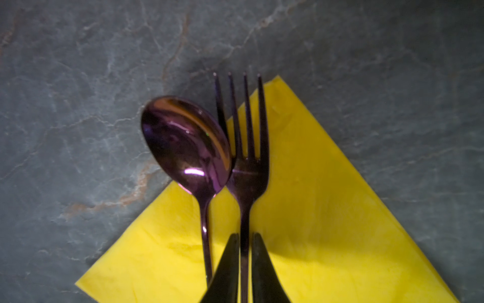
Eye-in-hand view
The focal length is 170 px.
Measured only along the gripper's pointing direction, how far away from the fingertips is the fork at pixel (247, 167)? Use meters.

0.008 m

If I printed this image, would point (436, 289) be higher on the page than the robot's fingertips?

no

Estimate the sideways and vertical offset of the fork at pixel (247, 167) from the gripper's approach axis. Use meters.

right 0.002 m, up 0.041 m

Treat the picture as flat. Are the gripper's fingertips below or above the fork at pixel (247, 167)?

below

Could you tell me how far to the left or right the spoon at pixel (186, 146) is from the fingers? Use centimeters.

left 2.2 cm

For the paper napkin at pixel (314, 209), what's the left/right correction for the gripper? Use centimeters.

right 3.7 cm

